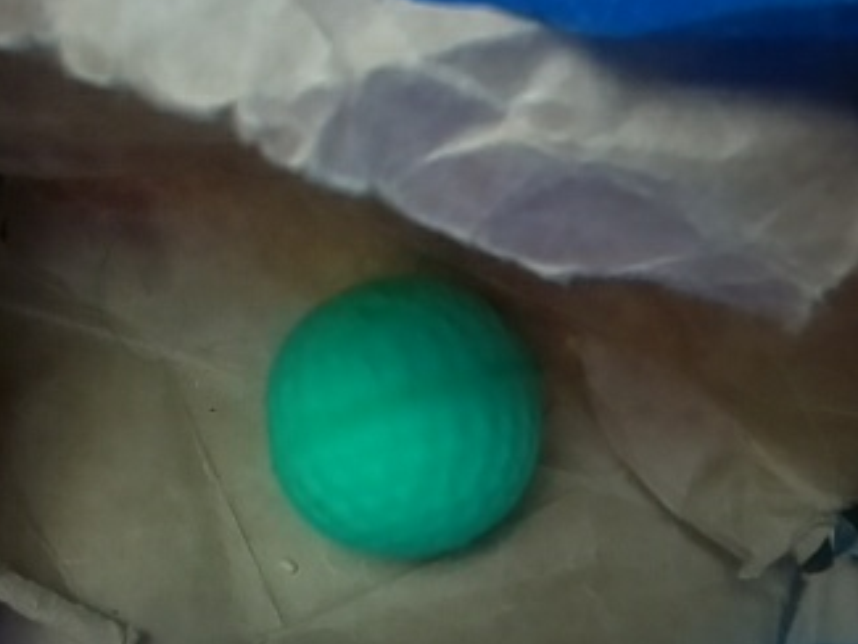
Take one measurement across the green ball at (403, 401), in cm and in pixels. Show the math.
True span ~ 4.0 cm
Edge pixels: (403, 278), (403, 560)
Span in pixels = 560 - 278 = 282 px
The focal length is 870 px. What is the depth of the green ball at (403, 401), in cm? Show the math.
Depth = focal length * true span / span in pixels = 870 * 4.0 / 282 = 12.3 cm
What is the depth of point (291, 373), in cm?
12.2
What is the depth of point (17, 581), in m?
0.11
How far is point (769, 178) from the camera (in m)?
0.05
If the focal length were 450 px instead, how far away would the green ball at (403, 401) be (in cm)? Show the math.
Depth = focal length * true span / span in pixels = 450 * 4.0 / 282 = 6.4 cm
